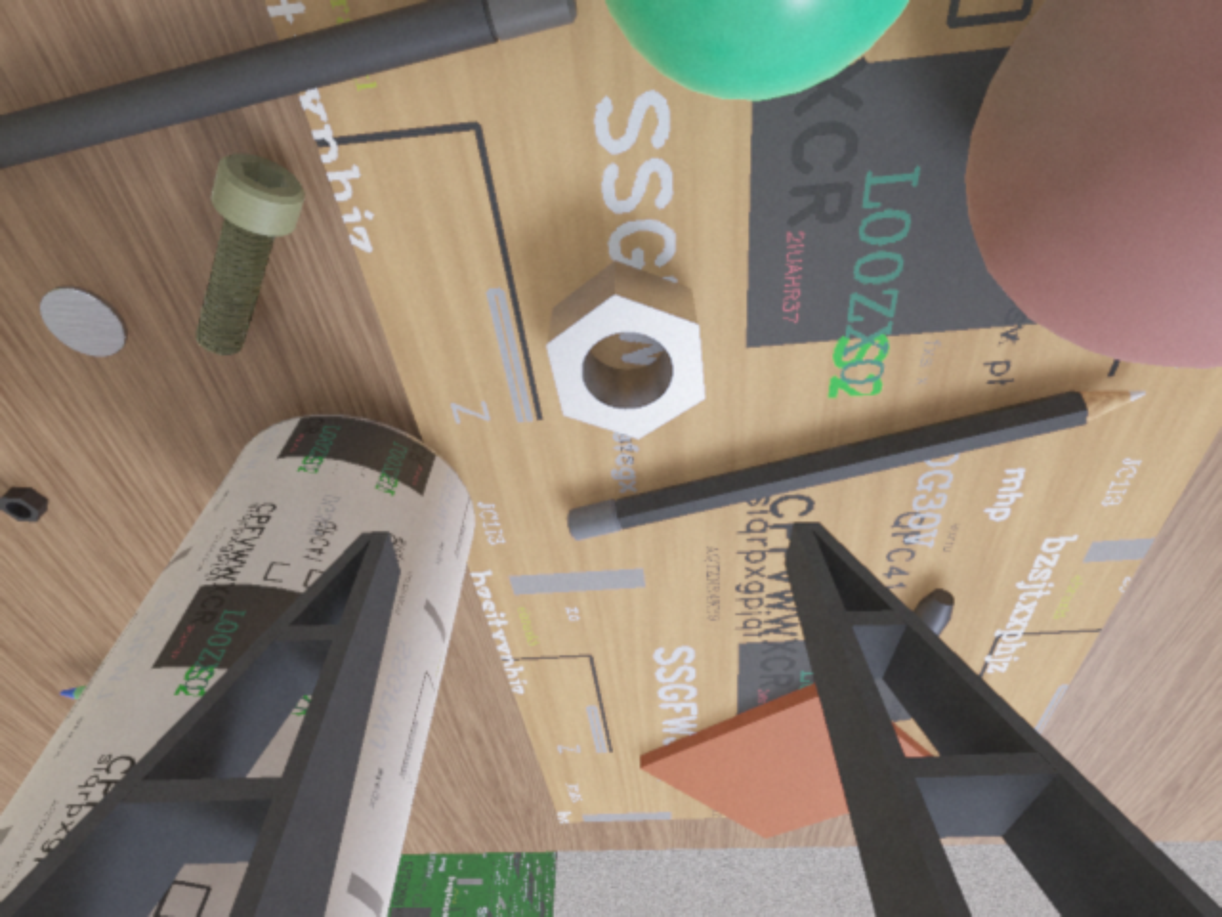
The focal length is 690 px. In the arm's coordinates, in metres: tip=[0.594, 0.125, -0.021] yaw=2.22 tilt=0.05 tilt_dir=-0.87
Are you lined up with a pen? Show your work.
Pen: pixel (272, 73)
Spot straight below the gripper: (603, 325)
Offset right in the picture ≈ -0.058 m
Offset up in the picture ≈ 0.054 m
Picture right, in the arm's axes = (cos(yaw), sin(yaw)) = (cos(2.22), sin(2.22)) = (-0.605, 0.797)
Picture up, in the arm's axes = (-sin(yaw), cos(yaw)) = (-0.797, -0.605)
Move = offset right · picture right + offset up · picture up = -0.058 · (-0.605, 0.797) + 0.054 · (-0.797, -0.605) = (-0.008, -0.079) m
New position = tip + move = (0.594, 0.125) + (-0.008, -0.079) = (0.586, 0.046) m
Distance to move = √((-0.008)² + (-0.079)²) = 0.079 m
Lined up (within 0.02 m)? 0.079 ≥ 0.02, so no
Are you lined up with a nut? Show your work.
Nut: pixel (627, 388)
Spot straight below the gripper: (603, 325)
Offset right in the picture ≈ 0.006 m
Offset up in the picture ≈ -0.012 m
Picture right, in the arm's axes = (cos(yaw), sin(yaw)) = (cos(2.22), sin(2.22)) = (-0.605, 0.797)
Picture up, in the arm's axes = (-sin(yaw), cos(yaw)) = (-0.797, -0.605)
Move = offset right · picture right + offset up · picture up = 0.006 · (-0.605, 0.797) + (-0.012) · (-0.797, -0.605) = (0.006, 0.012) m
New position = tip + move = (0.594, 0.125) + (0.006, 0.012) = (0.600, 0.137) m
Distance to move = √(0.006² + 0.012²) = 0.013 m
Lined up (within 0.02 m)? 0.013 < 0.02, so yes
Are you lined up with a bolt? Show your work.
Bolt: pixel (245, 243)
Spot straight below the gripper: (603, 325)
Offset right in the picture ≈ -0.073 m
Offset up in the picture ≈ 0.023 m
Picture right, in the arm's axes = (cos(yaw), sin(yaw)) = (cos(2.22), sin(2.22)) = (-0.605, 0.797)
Picture up, in the arm's axes = (-sin(yaw), cos(yaw)) = (-0.797, -0.605)
Move = offset right · picture right + offset up · picture up = -0.073 · (-0.605, 0.797) + 0.023 · (-0.797, -0.605) = (0.026, -0.072) m
New position = tip + move = (0.594, 0.125) + (0.026, -0.072) = (0.620, 0.053) m
Distance to move = √(0.026² + (-0.072)²) = 0.077 m
Lined up (within 0.02 m)? 0.077 ≥ 0.02, so no
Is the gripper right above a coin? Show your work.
Coin: pixel (84, 319)
Spot straight below the gripper: (603, 325)
Offset right in the picture ≈ -0.122 m
Offset up in the picture ≈ 0.000 m
Picture right, in the arm's axes = (cos(yaw), sin(yaw)) = (cos(2.22), sin(2.22)) = (-0.605, 0.797)
Picture up, in the arm's axes = (-sin(yaw), cos(yaw)) = (-0.797, -0.605)
Move = offset right · picture right + offset up · picture up = -0.122 · (-0.605, 0.797) + 0.000 · (-0.797, -0.605) = (0.074, -0.097) m
New position = tip + move = (0.594, 0.125) + (0.074, -0.097) = (0.668, 0.028) m
Distance to move = √(0.074² + (-0.097)²) = 0.122 m
Lined up (within 0.02 m)? 0.122 ≥ 0.02, so no
